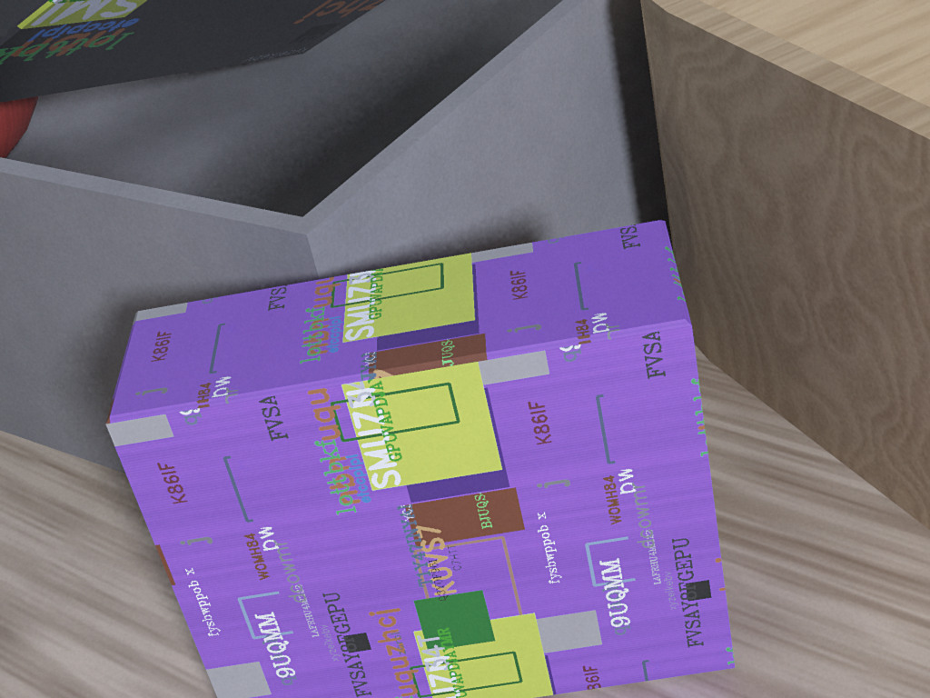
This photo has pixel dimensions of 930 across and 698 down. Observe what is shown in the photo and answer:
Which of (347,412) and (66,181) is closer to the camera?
(347,412)

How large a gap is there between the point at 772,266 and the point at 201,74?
0.860 ft

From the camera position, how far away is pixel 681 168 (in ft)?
1.00

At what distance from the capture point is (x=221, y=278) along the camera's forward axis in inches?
10.71

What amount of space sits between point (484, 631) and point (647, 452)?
0.144 ft

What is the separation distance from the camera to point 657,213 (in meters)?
0.35

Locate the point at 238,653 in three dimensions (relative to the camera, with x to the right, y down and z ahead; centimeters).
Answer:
(-3.7, 5.0, 25.3)

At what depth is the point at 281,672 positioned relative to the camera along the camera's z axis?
10.06 inches

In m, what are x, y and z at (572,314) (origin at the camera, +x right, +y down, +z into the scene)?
(0.016, -0.005, 0.224)

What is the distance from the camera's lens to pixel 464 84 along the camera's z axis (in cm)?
28.6

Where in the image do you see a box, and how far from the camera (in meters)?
(435,475), 0.232 meters

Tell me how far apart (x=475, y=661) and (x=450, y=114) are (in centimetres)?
9.6

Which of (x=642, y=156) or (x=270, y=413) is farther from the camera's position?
(x=642, y=156)

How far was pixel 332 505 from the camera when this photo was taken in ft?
0.77

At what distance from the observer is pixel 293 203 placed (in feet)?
1.36

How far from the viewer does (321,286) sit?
0.799 feet

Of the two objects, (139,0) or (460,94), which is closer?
(460,94)

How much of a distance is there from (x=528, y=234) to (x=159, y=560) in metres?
0.10
